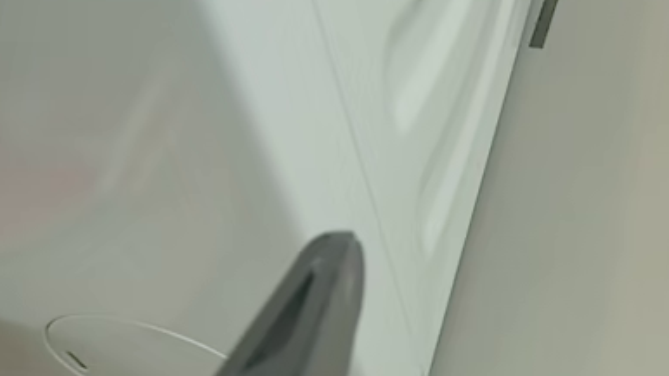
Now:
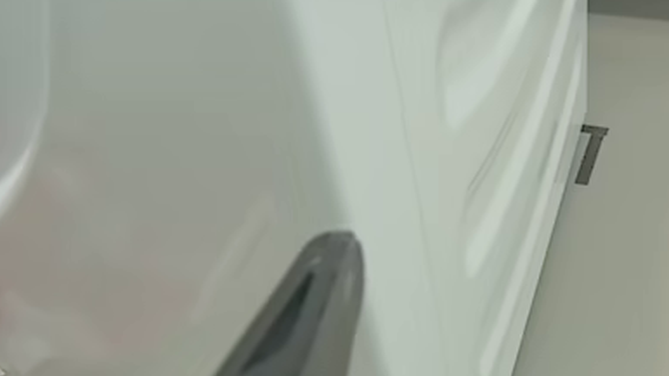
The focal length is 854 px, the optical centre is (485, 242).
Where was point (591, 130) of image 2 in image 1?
out of view
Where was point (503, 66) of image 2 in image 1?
out of view
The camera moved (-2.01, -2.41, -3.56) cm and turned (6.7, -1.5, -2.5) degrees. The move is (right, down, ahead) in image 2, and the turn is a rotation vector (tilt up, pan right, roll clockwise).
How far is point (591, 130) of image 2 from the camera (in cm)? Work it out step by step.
Same point in image 1: out of view, so can't triangulate
Depth by eye ≈ 82.5 cm
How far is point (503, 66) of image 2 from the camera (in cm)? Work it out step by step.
Same point in image 1: out of view, so can't triangulate
Depth by eye ≈ 47.0 cm
